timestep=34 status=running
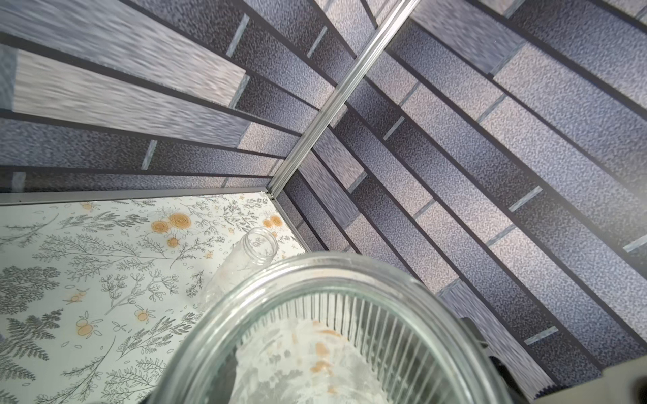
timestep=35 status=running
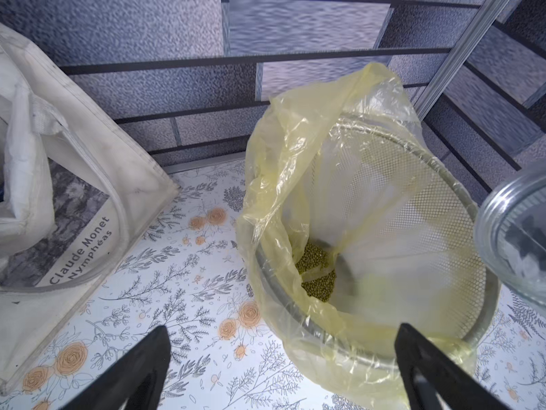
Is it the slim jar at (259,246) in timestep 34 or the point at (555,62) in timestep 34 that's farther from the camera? The point at (555,62) in timestep 34 is the more distant one.
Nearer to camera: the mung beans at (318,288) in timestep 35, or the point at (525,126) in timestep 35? That would be the mung beans at (318,288) in timestep 35.
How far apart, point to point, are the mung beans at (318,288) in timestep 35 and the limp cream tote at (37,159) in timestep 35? Just about 16.6 in.
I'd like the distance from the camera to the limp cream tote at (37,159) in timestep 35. 10.4 in, roughly.
